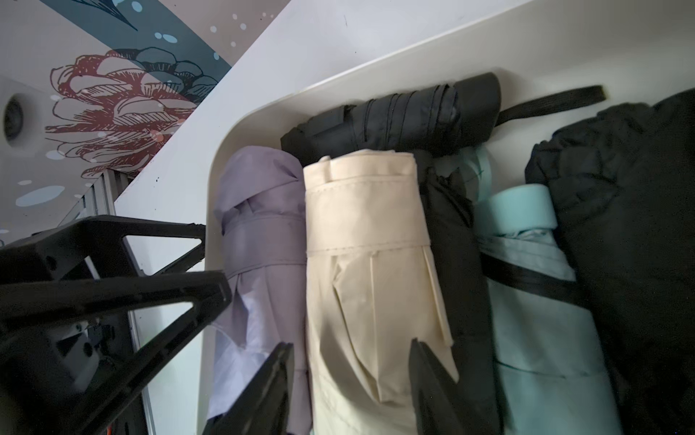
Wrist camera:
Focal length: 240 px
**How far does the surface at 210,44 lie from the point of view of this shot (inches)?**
roughly 14.4 in

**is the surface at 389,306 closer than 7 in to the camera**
yes

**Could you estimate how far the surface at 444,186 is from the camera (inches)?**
roughly 5.7 in

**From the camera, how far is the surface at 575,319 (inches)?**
roughly 4.4 in

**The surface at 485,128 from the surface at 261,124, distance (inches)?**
roughly 6.6 in

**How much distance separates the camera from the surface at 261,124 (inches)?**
roughly 7.8 in

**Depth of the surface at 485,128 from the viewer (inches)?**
roughly 6.4 in

